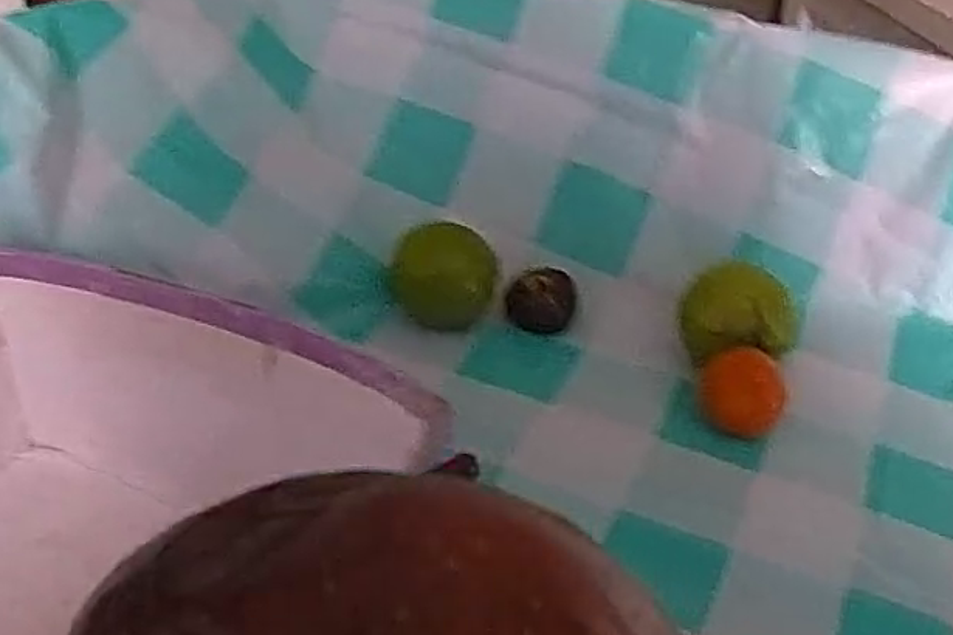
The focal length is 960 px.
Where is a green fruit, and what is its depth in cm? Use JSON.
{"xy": [440, 270], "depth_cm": 51.0}
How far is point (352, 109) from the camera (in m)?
0.566
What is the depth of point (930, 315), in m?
0.505
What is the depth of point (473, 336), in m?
0.533
